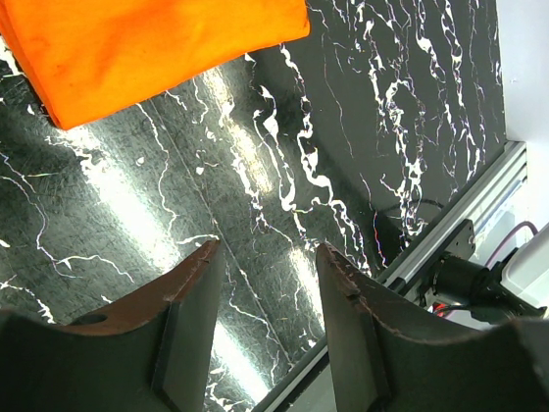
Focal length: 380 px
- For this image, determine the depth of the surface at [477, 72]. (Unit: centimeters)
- 53.7 centimeters.
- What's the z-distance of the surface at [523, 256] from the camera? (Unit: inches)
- 16.4 inches.
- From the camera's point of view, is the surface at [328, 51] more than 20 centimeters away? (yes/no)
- Yes.
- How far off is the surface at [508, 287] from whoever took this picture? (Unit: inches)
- 17.5 inches.
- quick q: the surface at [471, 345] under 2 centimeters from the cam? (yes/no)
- No.
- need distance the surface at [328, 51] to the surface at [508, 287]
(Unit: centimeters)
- 33.9 centimeters.
